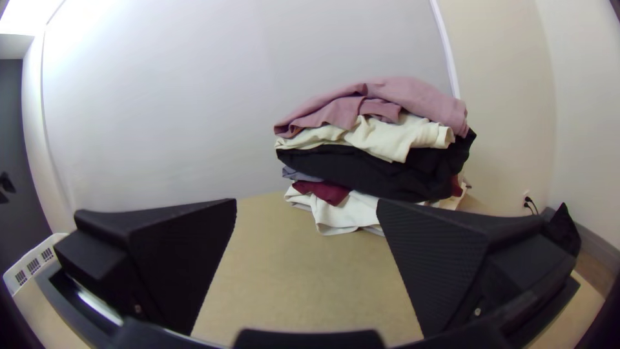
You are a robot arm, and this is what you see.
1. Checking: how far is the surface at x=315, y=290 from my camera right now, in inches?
9 in.
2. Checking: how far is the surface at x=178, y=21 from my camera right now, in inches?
21 in.
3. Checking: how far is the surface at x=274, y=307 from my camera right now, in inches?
8 in.
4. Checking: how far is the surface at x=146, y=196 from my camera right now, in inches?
26 in.
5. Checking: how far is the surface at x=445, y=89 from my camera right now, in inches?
25 in.
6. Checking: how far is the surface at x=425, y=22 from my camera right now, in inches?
23 in.
